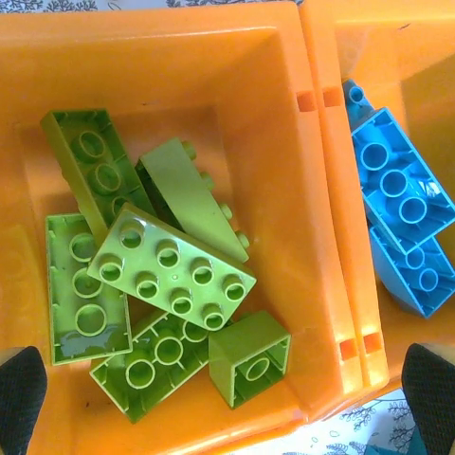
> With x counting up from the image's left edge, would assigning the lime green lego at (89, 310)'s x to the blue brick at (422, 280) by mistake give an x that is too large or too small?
too small
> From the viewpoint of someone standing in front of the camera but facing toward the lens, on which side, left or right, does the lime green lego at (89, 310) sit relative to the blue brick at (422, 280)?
right
